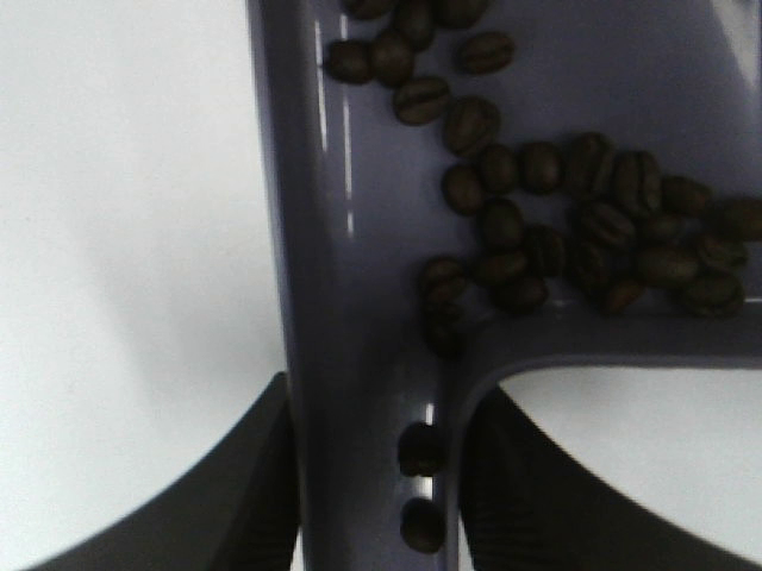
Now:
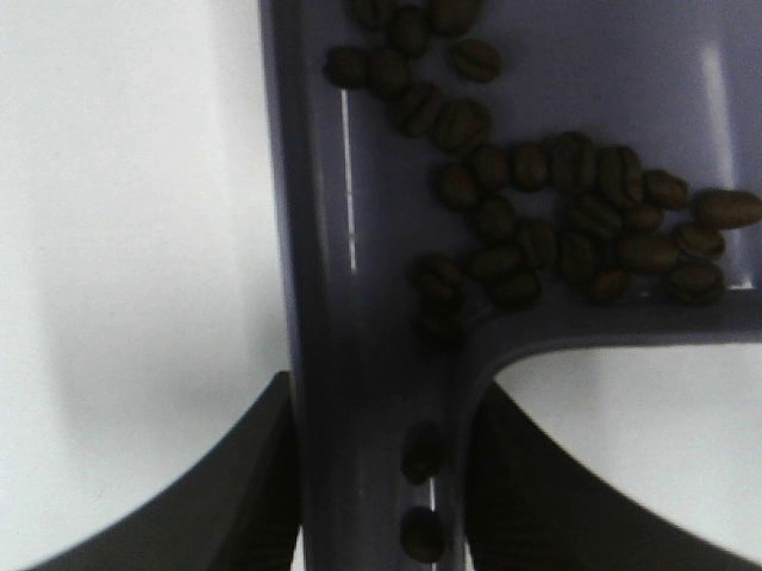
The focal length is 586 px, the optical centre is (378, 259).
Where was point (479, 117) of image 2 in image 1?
moved
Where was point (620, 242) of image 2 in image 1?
moved
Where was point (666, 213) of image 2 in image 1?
moved
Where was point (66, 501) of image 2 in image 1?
[47, 407]
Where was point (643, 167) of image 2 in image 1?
moved
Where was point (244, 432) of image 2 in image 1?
on the gripper
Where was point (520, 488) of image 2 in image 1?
on the gripper
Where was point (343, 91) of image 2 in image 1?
moved
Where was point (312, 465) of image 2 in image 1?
moved
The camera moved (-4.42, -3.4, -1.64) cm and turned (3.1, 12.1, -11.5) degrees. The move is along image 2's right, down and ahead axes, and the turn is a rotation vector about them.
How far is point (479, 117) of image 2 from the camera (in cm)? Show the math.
In image 1: it moved, so can't triangulate
Depth ≈ 10.9 cm
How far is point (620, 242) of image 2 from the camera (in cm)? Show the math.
In image 1: it moved, so can't triangulate
Depth ≈ 11.4 cm
